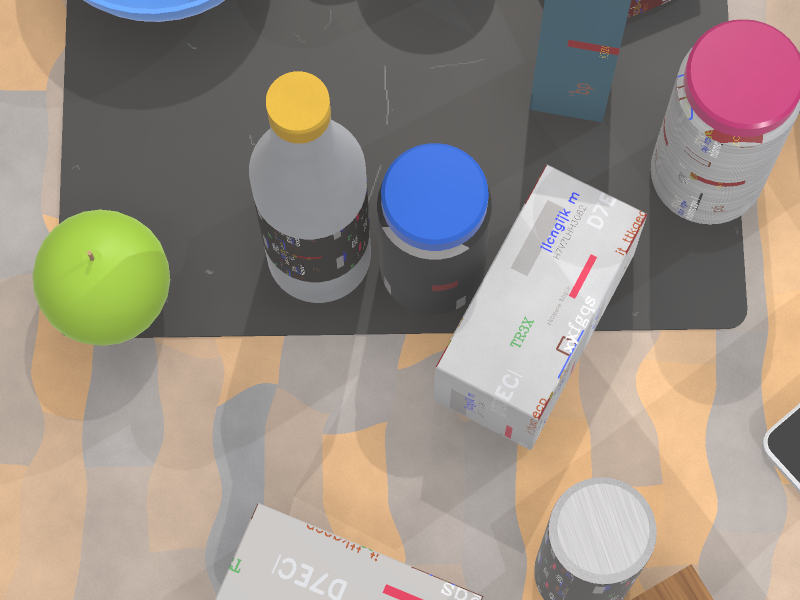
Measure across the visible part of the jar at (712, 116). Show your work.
Real size ≈ 6.3 cm
Opposite edges: (669, 102), (784, 140)
Size in the image = √((784 - 669)² + (140 - 102)²) = 121 px
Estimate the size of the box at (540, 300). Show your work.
Real size ≈ 14.6 cm
Opposite edges: (476, 422), (598, 190)
Size in the image = √((598 - 476)² + (422 - 190)²) = 262 px
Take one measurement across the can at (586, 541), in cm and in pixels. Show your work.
Real size ≈ 5.1 cm
Opposite edges: (546, 527), (646, 562)
Size in the image = √((646 - 546)² + (562 - 527)²) = 106 px
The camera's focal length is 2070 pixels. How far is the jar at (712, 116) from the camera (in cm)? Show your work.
Distance from the camera = focal length × real size / size in the image = 2070 × 6.3 / 121 = 107.8 cm
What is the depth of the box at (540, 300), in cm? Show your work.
Distance from the camera = focal length × real size / size in the image = 2070 × 14.6 / 262 = 115.4 cm
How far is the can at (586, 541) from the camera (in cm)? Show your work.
Distance from the camera = focal length × real size / size in the image = 2070 × 5.1 / 106 = 99.6 cm
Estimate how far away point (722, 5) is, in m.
1.236
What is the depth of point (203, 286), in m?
1.187
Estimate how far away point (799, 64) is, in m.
1.062
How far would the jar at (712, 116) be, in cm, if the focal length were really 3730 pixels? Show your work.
Distance from the camera = focal length × real size / size in the image = 3730 × 6.3 / 121 = 194.2 cm
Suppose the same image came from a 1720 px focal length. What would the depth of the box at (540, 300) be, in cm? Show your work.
Distance from the camera = focal length × real size / size in the image = 1720 × 14.6 / 262 = 95.8 cm
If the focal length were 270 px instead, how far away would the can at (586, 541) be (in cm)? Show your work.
Distance from the camera = focal length × real size / size in the image = 270 × 5.1 / 106 = 13.0 cm
